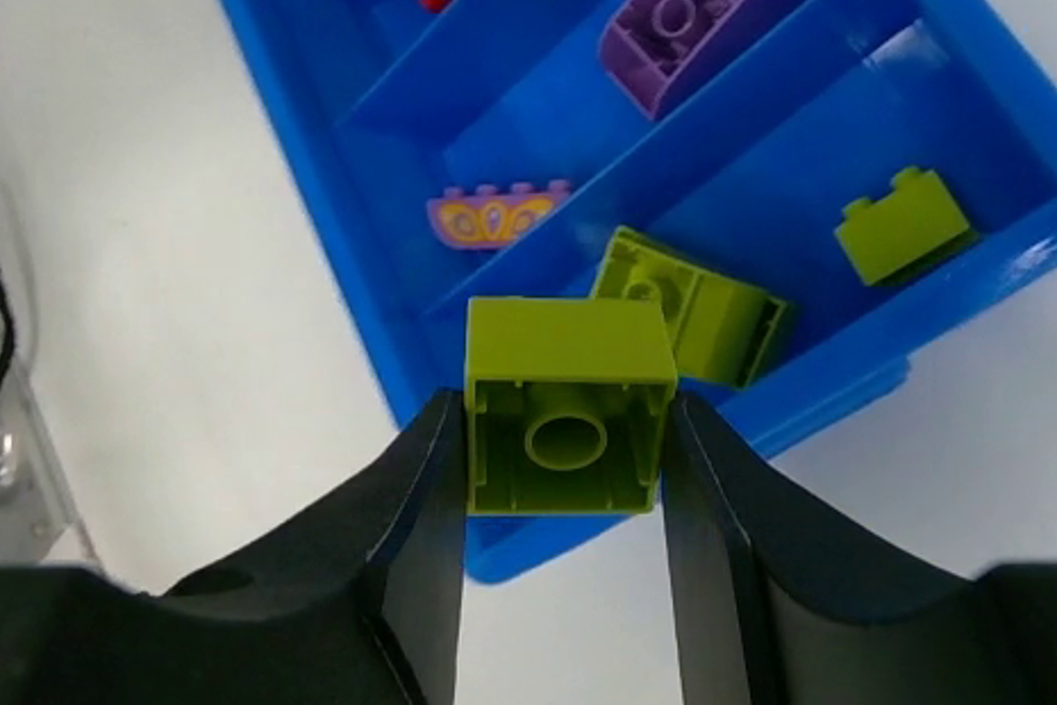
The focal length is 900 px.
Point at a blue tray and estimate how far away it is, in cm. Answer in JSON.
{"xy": [394, 98], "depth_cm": 32.8}
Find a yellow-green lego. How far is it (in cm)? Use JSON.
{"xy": [894, 235], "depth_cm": 24.7}
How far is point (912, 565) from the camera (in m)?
0.077
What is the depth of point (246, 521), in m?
0.442
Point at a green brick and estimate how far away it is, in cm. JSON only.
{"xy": [571, 376], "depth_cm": 13.6}
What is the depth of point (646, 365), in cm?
13.9
